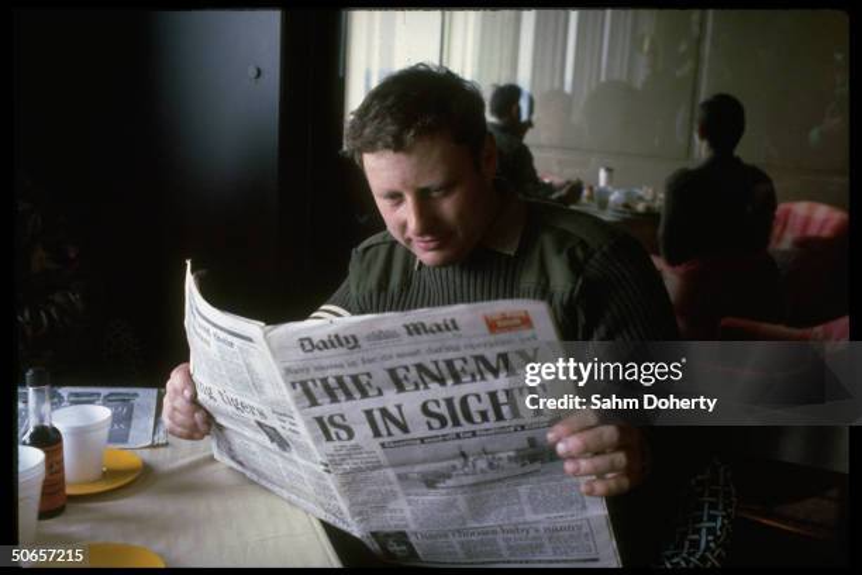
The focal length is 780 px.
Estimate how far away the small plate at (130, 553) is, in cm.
81.1
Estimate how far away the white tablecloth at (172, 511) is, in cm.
90.6
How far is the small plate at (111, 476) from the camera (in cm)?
100.4
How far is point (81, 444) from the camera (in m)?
0.97
